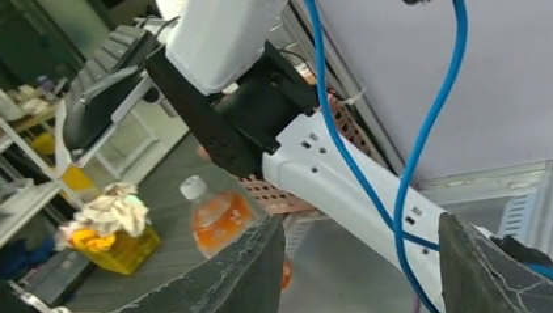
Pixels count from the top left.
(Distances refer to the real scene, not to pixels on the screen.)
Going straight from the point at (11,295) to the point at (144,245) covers 2.3 metres.
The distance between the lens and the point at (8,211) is 3.6 metres.
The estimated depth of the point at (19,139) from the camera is 3.6 metres.
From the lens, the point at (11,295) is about 1.0 metres away.
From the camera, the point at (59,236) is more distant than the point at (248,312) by 3.5 metres.
